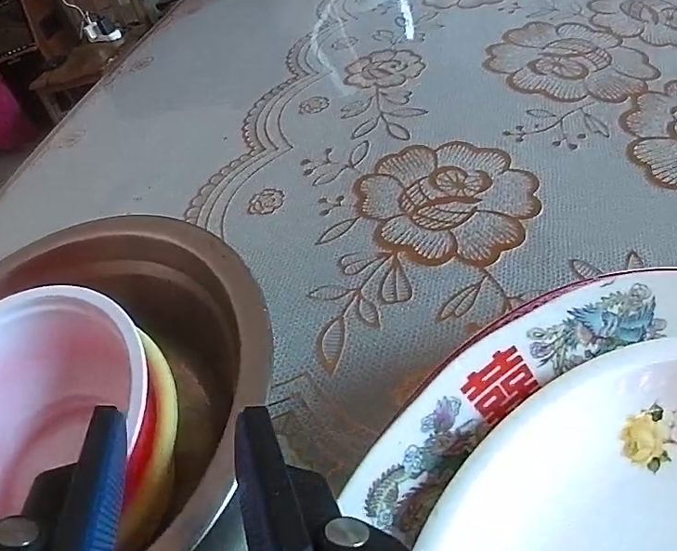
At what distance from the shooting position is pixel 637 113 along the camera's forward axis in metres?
0.276

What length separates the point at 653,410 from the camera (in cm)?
14.7

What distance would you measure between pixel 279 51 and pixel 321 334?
28.7cm

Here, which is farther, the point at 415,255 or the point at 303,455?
the point at 415,255

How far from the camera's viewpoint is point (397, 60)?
0.371 metres

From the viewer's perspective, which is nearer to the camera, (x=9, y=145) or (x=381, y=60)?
(x=381, y=60)

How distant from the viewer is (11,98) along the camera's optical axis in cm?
225.7

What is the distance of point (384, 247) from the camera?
0.254 m

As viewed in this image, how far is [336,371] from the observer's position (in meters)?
0.215

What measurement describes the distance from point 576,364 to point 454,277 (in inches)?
3.32

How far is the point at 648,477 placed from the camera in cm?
14.0

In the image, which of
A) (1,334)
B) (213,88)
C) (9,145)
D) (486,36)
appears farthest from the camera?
(9,145)

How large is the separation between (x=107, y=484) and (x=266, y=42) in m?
0.430

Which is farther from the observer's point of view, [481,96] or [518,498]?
[481,96]

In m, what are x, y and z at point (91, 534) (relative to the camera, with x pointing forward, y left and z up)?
(0.075, 0.035, -0.040)

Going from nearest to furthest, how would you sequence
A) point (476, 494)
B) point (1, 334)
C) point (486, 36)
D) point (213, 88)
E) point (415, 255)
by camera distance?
point (476, 494)
point (1, 334)
point (415, 255)
point (486, 36)
point (213, 88)

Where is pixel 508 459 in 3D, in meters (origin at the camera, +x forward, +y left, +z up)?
(0.136, -0.045, -0.045)

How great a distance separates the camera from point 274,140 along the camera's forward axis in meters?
0.338

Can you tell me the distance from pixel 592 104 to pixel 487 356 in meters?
0.204

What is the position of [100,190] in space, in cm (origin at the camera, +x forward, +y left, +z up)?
(35.1, 15.5, 5.7)

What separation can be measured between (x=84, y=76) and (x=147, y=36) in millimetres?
1478

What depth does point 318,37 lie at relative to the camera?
430 millimetres

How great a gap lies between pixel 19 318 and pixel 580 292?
19.6 centimetres
